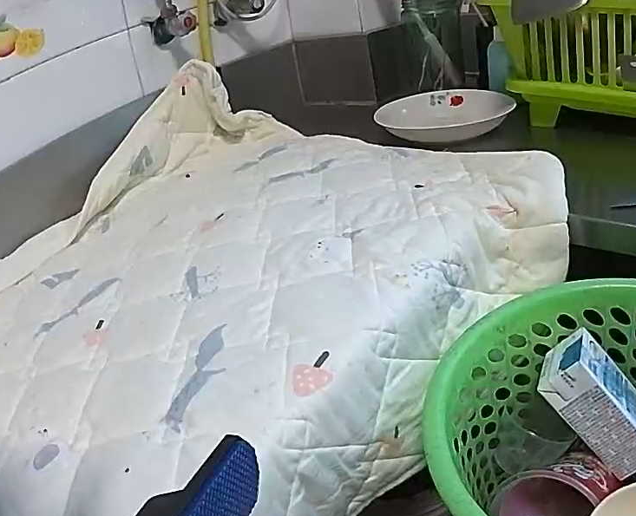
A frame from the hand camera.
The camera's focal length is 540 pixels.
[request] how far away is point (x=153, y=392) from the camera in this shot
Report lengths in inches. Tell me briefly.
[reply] Roughly 13.4 inches from the viewpoint.
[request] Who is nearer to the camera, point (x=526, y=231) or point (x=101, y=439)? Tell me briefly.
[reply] Going with point (x=101, y=439).
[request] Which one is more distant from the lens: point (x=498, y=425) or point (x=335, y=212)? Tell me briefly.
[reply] Point (x=335, y=212), by depth.
